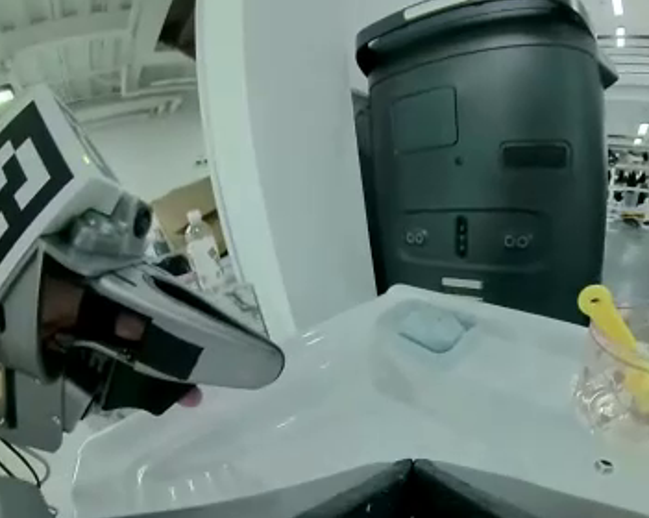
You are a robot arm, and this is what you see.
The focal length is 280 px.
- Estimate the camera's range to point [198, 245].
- approx. 68.6 centimetres
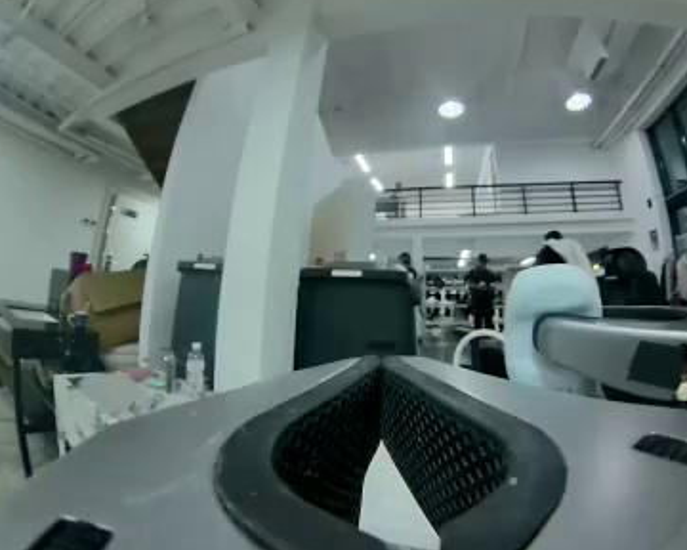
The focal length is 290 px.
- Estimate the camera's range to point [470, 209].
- approx. 629.1 centimetres
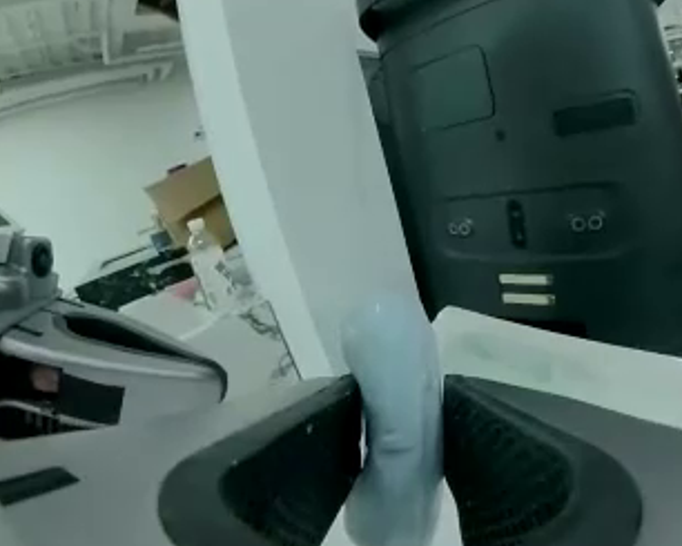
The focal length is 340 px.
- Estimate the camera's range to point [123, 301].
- approx. 138.1 centimetres
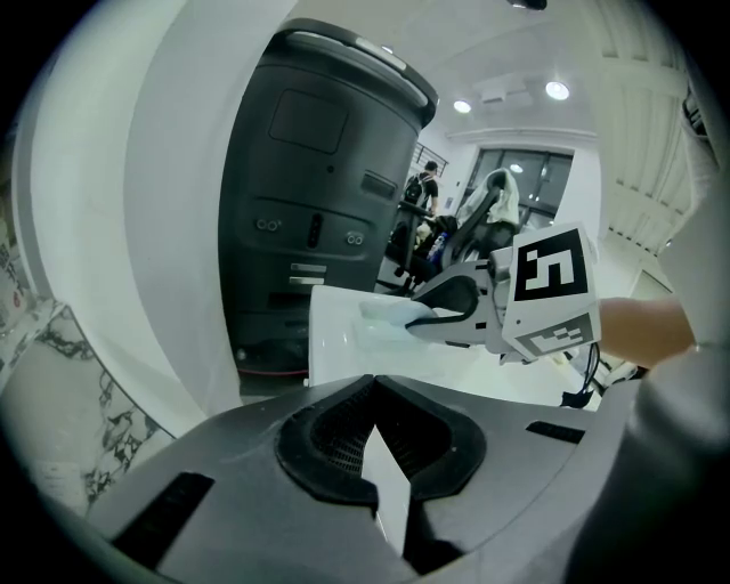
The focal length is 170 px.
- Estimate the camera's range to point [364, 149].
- approx. 35.5 centimetres
